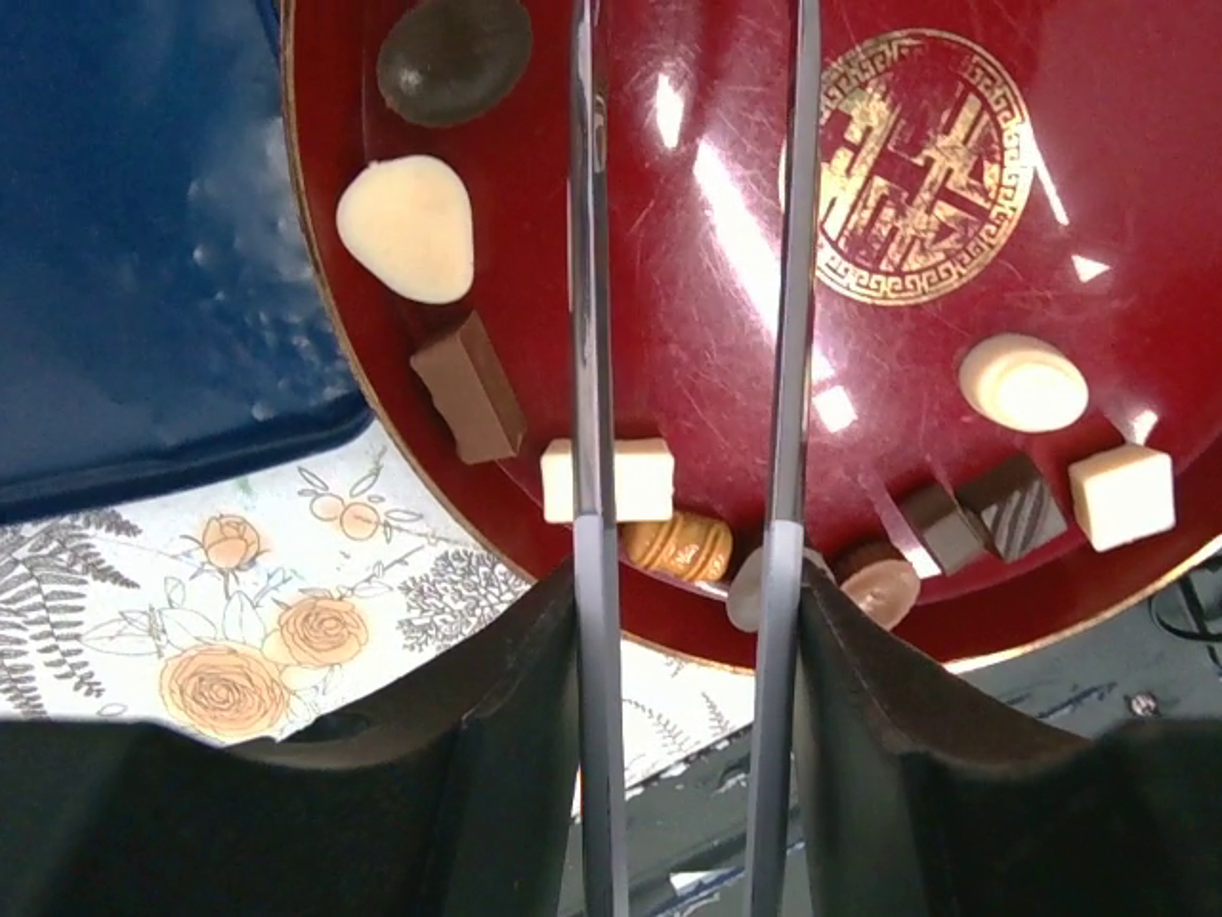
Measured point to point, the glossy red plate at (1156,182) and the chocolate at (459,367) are 199 millimeters apart.
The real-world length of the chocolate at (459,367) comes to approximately 35 millimeters.
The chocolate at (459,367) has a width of 20 millimeters.
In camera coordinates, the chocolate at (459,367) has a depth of 207 millimeters.
